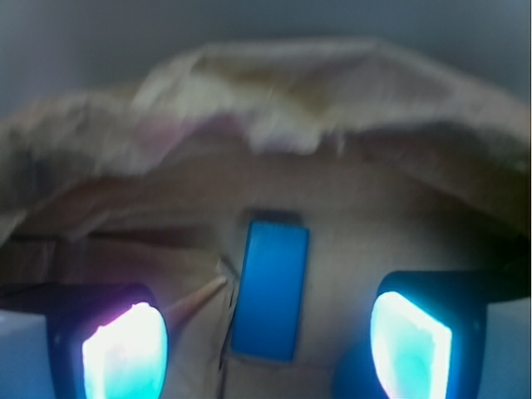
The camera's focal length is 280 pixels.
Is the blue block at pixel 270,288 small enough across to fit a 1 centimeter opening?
no

